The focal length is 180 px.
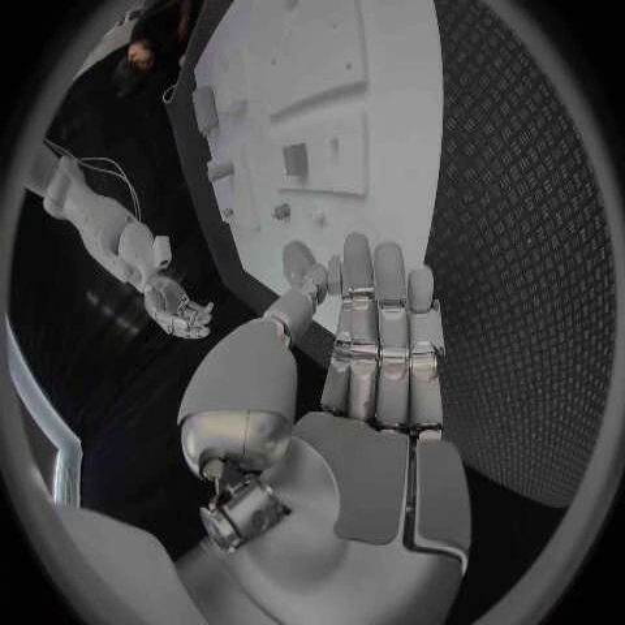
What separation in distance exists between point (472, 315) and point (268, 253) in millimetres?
278

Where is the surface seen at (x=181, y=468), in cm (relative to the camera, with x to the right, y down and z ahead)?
(-55.8, 52.5, 50.1)

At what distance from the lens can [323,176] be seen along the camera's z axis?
13.4 cm

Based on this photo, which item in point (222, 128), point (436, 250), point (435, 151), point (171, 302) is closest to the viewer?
point (435, 151)

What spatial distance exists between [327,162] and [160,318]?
33.9cm

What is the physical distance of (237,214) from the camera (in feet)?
0.87

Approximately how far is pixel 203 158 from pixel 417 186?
1.393 feet

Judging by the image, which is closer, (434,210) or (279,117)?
(434,210)

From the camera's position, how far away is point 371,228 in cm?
13.7

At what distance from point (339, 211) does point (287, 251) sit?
8.9 centimetres

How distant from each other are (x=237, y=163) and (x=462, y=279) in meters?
0.28

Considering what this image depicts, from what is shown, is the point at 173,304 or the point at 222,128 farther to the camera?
the point at 173,304

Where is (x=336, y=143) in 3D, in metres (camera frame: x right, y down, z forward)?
(0.017, -0.102, 0.111)

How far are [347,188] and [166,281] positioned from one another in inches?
15.27

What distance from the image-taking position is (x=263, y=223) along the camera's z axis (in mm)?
245

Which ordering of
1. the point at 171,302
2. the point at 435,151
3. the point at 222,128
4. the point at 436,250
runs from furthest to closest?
the point at 171,302 → the point at 222,128 → the point at 436,250 → the point at 435,151

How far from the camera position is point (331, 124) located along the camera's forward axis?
10.4 centimetres

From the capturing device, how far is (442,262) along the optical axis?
110 millimetres

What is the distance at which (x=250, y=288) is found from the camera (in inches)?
18.15

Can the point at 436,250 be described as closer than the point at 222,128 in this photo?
Yes

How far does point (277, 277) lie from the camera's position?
11.92 inches

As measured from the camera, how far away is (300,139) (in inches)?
5.03

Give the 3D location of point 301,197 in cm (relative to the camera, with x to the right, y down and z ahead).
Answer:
(-1.4, -9.7, 17.1)
